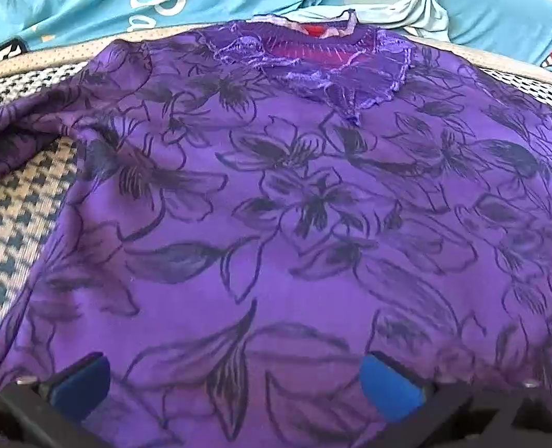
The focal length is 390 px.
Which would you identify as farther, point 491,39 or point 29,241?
point 491,39

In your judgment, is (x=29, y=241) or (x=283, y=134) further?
(x=283, y=134)

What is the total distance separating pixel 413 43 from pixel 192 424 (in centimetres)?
50.5

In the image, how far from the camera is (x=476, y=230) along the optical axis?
244 millimetres

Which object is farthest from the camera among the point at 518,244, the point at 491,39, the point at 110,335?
the point at 491,39

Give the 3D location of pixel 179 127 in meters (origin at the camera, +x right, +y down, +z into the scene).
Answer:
(-0.075, -0.078, 0.295)

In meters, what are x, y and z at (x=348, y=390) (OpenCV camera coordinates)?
(0.033, 0.072, 0.158)

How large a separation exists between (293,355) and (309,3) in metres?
0.484

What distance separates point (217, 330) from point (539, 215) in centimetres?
26.8

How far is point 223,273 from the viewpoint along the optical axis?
20.2 centimetres

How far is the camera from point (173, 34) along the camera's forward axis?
1.449 feet

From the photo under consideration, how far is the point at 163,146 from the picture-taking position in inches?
10.86

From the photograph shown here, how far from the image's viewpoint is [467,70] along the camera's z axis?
428 mm

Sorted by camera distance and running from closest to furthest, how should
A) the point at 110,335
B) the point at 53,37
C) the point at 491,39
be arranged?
the point at 110,335 < the point at 53,37 < the point at 491,39

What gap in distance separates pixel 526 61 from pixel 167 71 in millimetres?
644

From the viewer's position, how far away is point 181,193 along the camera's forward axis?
0.247m

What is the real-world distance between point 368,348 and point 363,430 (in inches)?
1.55

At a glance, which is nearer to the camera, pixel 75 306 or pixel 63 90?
pixel 75 306

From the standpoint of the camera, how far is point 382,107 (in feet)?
1.170

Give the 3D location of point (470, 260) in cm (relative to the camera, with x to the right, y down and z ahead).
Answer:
(12.2, 2.0, 22.0)

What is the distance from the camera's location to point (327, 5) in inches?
18.83

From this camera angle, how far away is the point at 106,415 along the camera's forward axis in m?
0.139

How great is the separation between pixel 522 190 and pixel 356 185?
0.163 meters
